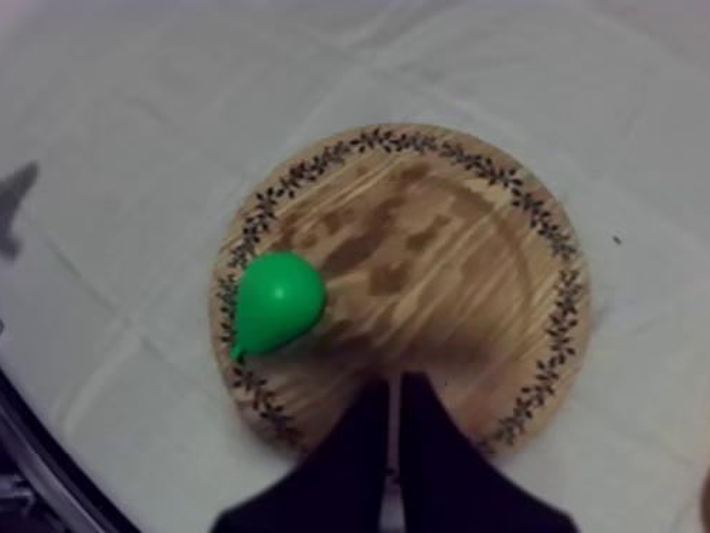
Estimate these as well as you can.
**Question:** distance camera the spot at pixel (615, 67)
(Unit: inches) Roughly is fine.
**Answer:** 19 in

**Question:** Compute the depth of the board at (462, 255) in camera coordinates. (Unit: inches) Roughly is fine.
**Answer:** 17 in

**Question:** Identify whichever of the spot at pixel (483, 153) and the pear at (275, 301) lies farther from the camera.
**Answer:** the spot at pixel (483, 153)

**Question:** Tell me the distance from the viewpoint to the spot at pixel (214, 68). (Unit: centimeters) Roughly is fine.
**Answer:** 54 cm

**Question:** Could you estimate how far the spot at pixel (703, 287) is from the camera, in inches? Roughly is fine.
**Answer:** 16 in

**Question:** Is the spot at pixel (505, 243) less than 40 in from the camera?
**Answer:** yes

